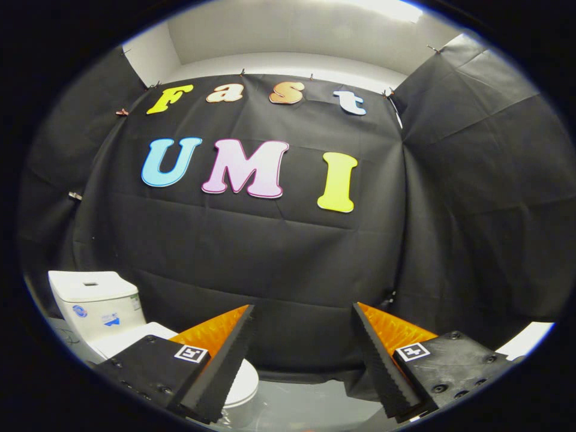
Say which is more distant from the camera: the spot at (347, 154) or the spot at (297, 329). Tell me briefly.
The spot at (347, 154) sits farther back.
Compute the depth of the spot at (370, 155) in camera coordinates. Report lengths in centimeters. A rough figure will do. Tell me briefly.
About 85 cm from the camera.
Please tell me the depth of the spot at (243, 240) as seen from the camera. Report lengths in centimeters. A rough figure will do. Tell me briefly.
Roughly 74 cm.
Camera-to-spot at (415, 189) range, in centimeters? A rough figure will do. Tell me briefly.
Roughly 75 cm.
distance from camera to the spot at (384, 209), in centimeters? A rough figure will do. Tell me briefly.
That's 79 cm.
